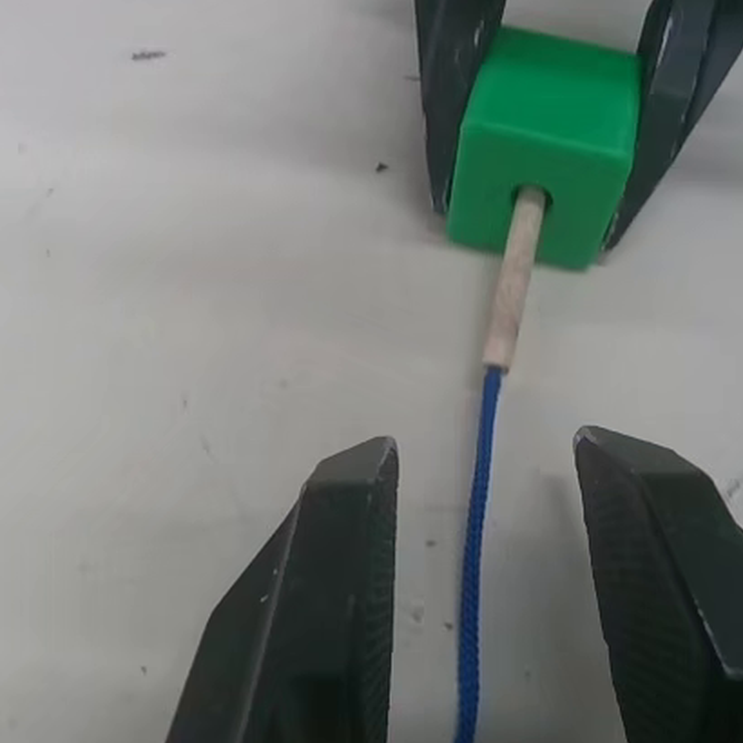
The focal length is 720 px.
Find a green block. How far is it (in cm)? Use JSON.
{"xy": [551, 118], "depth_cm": 11.6}
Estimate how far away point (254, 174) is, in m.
0.145
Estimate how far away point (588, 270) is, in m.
0.137
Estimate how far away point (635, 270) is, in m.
0.138
